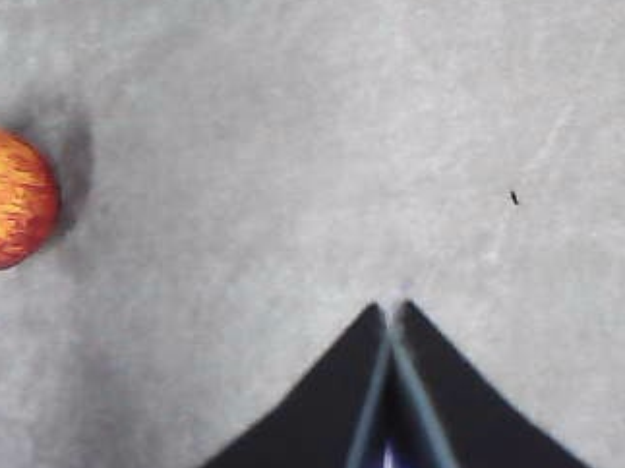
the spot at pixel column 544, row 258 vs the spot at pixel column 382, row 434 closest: spot at pixel column 382, row 434
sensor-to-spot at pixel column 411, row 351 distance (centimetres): 11
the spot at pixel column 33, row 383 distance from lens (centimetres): 46
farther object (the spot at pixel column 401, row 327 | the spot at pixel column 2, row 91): spot at pixel column 2, row 91
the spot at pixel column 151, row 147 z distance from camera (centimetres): 43
